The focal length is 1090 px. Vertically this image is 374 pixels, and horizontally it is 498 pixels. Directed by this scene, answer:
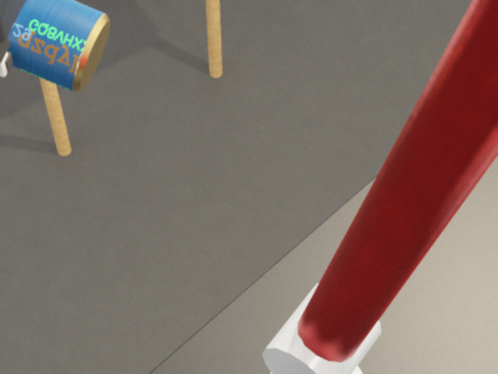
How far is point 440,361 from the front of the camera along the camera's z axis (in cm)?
105.9

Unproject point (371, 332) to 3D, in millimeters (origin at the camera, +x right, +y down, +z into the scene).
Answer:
(103, 122, 917)

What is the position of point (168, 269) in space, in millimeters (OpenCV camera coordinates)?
(-157, 162, 2136)

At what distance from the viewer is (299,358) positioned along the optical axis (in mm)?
883

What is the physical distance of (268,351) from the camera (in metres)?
0.912

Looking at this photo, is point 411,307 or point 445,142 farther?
point 411,307

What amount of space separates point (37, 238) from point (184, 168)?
0.334 m

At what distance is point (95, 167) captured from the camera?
2.278 m

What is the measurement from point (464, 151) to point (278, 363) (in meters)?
0.380

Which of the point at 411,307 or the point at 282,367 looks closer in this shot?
the point at 282,367

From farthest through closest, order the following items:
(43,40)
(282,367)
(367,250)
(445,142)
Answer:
(282,367)
(43,40)
(367,250)
(445,142)

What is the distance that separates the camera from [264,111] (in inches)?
92.91

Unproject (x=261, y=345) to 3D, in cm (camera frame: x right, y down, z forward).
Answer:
(1.2, 15.5, 106.9)

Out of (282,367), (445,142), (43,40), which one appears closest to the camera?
(445,142)

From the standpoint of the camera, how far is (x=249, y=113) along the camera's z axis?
235.6 cm

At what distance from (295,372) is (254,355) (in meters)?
0.161

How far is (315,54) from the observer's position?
2450mm

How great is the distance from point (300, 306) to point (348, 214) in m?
0.246

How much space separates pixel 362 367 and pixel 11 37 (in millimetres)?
467

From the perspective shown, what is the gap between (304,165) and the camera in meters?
2.277

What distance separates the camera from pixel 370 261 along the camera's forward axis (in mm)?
725

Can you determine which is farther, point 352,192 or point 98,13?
point 352,192

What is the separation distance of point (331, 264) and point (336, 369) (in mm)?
137
